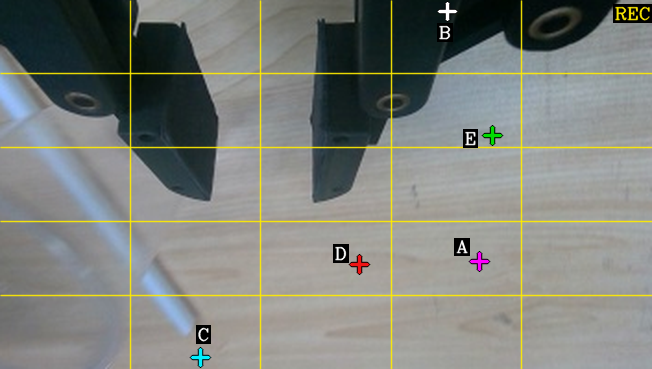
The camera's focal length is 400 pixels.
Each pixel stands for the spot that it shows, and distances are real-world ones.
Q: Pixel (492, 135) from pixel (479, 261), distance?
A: 6.3 cm
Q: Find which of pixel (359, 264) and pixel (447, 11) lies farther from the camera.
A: pixel (359, 264)
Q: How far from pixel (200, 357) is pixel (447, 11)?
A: 26.1 cm
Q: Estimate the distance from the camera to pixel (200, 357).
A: 25.5 cm
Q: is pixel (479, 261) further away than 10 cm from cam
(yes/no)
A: yes
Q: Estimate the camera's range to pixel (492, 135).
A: 15.4 cm
